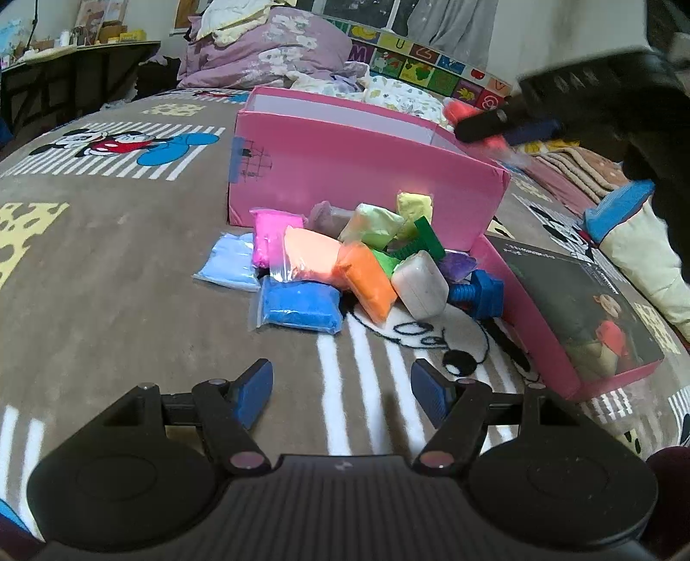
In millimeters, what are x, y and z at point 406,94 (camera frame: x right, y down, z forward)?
(219, -649, 935)

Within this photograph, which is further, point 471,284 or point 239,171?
point 471,284

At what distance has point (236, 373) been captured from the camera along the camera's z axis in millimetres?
172

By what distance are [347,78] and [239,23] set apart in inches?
20.08

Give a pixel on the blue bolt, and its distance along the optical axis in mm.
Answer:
[479, 293], 261 mm

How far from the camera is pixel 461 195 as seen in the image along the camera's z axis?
11.98 inches

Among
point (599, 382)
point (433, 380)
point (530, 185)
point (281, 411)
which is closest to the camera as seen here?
point (433, 380)

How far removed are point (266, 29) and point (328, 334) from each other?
4.248ft

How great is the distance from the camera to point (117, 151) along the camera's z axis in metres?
0.363

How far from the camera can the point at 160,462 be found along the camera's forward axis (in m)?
0.052

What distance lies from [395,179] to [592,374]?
9.78 inches

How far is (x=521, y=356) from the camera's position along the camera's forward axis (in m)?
0.245

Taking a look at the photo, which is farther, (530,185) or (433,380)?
(530,185)

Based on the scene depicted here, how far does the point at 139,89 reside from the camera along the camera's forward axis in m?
1.140

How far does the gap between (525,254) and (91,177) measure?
0.539 m

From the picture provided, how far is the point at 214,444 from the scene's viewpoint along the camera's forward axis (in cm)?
6.4

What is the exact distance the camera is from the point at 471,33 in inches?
50.67

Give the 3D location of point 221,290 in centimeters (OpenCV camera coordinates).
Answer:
(-8.5, 0.2, 21.5)
